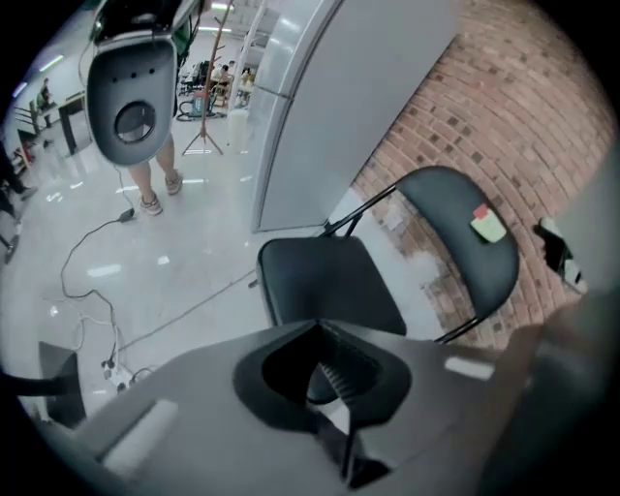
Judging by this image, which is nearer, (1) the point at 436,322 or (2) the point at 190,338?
(2) the point at 190,338

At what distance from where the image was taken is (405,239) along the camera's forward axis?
0.658m

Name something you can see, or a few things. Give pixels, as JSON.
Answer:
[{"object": "unfolded black folding chair", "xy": [329, 287]}]

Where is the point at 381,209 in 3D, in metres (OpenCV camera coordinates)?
(0.380, -0.215, 0.741)

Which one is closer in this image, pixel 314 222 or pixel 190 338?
pixel 190 338

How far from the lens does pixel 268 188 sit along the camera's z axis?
61.2 centimetres

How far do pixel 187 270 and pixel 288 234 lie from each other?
1.888 ft

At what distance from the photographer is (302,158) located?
55.1 cm

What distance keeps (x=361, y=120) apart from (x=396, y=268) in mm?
723

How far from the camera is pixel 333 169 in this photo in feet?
2.197

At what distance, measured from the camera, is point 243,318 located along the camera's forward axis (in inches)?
21.87

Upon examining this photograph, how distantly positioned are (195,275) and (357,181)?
1017 mm

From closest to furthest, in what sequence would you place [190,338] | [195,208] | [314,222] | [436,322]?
[190,338] < [436,322] < [195,208] < [314,222]

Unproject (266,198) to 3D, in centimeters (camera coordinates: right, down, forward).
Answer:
(-21.2, -24.1, 65.4)

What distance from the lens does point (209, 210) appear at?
0.756 m

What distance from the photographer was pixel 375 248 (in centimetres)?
79.9

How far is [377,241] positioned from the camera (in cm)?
78.5

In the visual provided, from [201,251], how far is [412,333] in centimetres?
119.0
